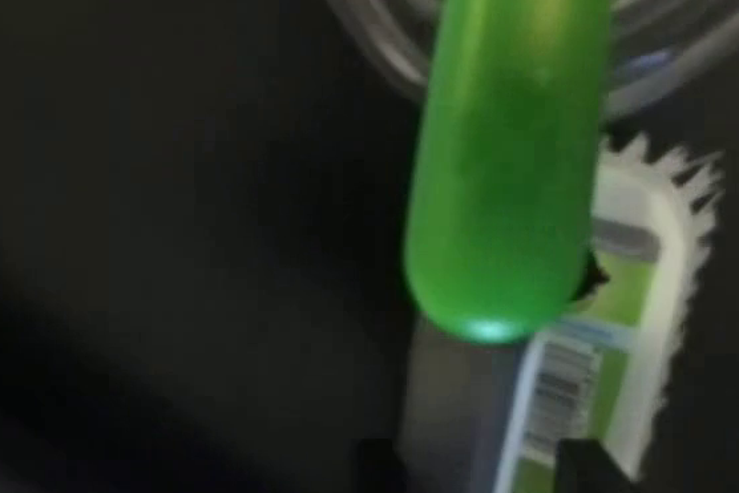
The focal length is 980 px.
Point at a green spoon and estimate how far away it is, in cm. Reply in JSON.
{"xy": [504, 174], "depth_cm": 11.3}
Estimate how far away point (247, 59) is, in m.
0.19
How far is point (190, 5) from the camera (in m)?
0.18
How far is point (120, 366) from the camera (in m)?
0.22
